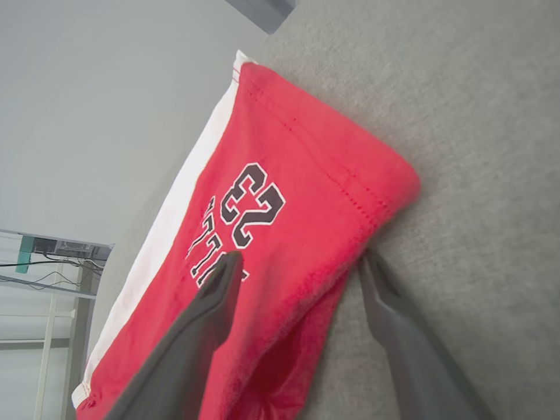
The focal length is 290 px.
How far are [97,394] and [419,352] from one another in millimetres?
263

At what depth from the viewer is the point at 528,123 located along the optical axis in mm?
78

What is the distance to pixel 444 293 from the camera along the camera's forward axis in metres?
0.084

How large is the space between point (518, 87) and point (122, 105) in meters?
0.623

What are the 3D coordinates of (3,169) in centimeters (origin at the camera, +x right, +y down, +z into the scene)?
(-63.6, -9.3, 66.4)

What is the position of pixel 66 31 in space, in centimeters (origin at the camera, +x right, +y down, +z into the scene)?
(-31.0, -25.9, 41.5)

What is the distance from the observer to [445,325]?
81mm

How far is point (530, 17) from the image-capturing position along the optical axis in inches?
3.35

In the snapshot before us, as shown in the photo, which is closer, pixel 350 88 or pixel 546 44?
pixel 546 44

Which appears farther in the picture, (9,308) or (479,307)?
(9,308)

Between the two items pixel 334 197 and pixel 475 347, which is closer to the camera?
pixel 475 347

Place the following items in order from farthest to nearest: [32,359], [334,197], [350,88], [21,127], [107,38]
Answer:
[32,359], [21,127], [107,38], [350,88], [334,197]

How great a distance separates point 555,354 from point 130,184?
2.858 ft

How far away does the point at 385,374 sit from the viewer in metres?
0.091

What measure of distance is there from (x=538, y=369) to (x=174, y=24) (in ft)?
1.696

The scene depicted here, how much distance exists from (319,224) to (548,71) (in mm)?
85

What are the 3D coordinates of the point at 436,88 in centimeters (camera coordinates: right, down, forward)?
(6.0, -4.7, 10.6)

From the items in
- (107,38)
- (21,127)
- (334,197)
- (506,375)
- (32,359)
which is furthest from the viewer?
(32,359)

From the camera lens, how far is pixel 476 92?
0.093m

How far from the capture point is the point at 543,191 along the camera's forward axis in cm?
7.1

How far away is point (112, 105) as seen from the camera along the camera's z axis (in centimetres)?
55.2

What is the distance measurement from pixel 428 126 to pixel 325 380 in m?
0.103

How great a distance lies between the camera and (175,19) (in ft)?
1.343
